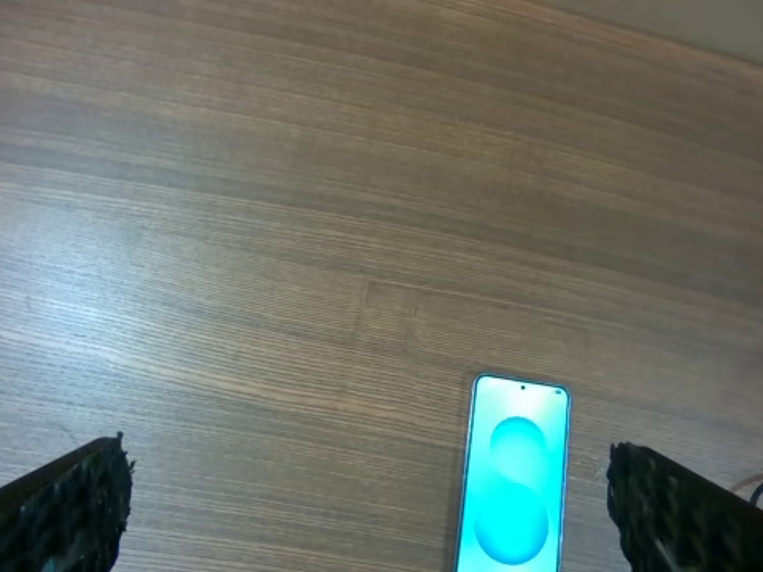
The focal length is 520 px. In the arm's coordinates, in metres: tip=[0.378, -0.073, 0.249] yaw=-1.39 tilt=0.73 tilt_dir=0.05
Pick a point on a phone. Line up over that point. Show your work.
Phone: pixel (517, 437)
Spot straight below the gripper: (331, 439)
Gap right in the image ≈ 0.127 m
Gap up in the image ≈ 0.002 m
Image right, in the arm's axes = (cos(yaw), sin(yaw)) = (cos(-1.39), sin(-1.39)) = (0.180, -0.984)
Image up, in the arm's axes = (-sin(yaw), cos(yaw)) = (0.984, 0.180)
Move = gap right × image right + gap up × image up = 0.127 × (0.180, -0.984) + 0.002 × (0.984, 0.180) = (0.025, -0.125) m
New position = tip + move = (0.378, -0.073) + (0.025, -0.125) = (0.403, -0.198) m
Length of the move = √(0.025² + (-0.125)²) = 0.127 m
Lined up to begin with (within 0.02 m)? 0.127 ≥ 0.02, so no
